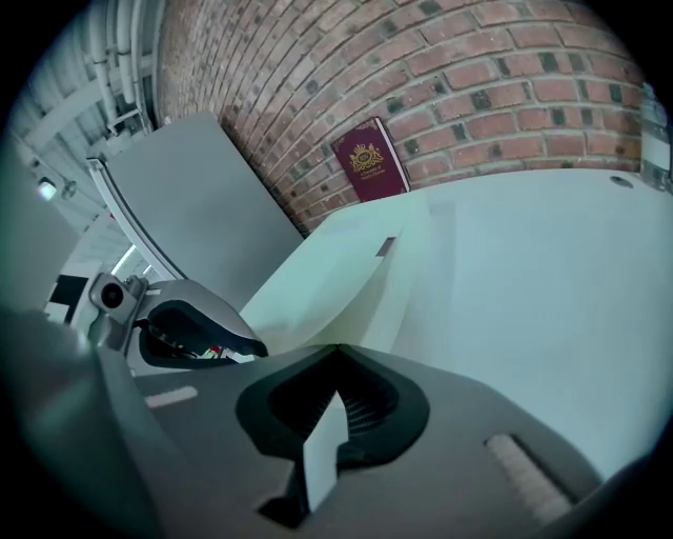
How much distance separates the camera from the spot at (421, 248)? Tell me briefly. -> 220 mm.
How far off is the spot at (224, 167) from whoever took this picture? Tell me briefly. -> Maybe 491 mm.
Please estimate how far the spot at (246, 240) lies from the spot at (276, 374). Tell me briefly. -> 639 mm
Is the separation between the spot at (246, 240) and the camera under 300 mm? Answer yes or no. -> no
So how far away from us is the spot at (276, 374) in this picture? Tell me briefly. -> Estimated at 64 mm.
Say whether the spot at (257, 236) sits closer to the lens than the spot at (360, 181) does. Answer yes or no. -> no
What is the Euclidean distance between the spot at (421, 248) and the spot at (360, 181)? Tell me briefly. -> My estimate is 301 mm.
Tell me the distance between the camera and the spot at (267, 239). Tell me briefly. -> It's 644 mm away.
